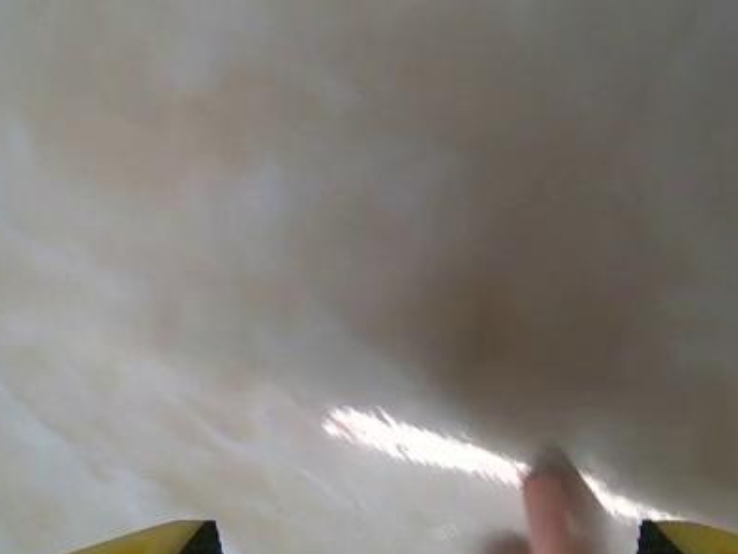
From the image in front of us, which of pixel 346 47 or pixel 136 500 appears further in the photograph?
pixel 136 500

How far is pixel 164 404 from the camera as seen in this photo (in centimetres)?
14.7

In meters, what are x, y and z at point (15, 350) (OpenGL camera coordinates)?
(-0.075, -0.016, -0.162)

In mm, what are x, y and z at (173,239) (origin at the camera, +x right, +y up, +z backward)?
(-35, 7, -138)

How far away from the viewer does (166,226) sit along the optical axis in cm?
13.8

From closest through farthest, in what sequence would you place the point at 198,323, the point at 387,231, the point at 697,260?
the point at 697,260 < the point at 387,231 < the point at 198,323

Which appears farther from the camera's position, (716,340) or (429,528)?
(429,528)

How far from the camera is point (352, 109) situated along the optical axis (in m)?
0.12

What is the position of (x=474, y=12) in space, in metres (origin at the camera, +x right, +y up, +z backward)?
(0.015, 0.038, -0.106)

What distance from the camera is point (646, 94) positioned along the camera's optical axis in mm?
98

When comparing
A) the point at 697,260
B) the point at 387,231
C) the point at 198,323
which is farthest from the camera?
the point at 198,323

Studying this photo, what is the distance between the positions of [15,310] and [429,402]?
93 millimetres

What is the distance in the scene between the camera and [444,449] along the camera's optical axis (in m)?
0.12

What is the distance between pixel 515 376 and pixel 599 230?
0.087 feet

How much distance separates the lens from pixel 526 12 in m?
0.10

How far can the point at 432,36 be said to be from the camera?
4.31 inches

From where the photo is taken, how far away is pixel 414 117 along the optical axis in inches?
4.45

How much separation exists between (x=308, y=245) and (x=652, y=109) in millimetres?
59

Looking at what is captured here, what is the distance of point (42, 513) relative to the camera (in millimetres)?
168

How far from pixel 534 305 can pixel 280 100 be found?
5.3 cm

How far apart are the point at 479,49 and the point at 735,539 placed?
2.86 inches

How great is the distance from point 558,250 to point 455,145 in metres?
0.02
